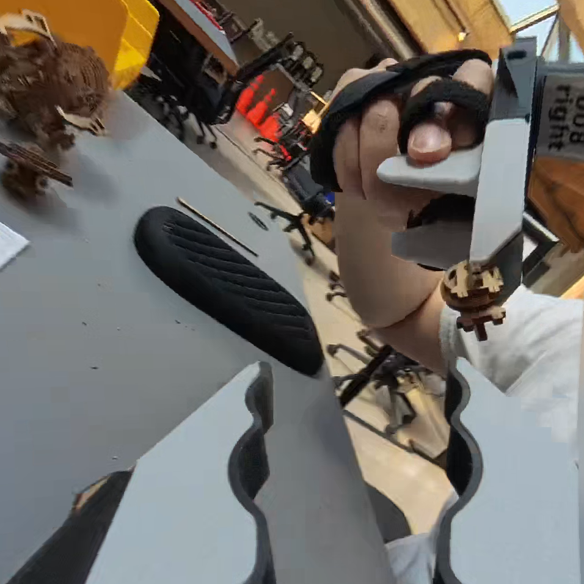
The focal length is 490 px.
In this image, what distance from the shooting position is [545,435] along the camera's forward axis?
90 millimetres

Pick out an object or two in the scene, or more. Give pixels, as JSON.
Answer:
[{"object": "sleeve", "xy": [512, 335]}]

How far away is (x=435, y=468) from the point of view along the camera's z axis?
2734 millimetres

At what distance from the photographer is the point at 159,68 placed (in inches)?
134.52

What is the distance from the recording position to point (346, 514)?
296mm

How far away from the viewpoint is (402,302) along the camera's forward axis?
429 millimetres

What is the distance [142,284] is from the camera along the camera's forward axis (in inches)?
14.34

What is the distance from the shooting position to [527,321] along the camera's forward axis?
425 millimetres
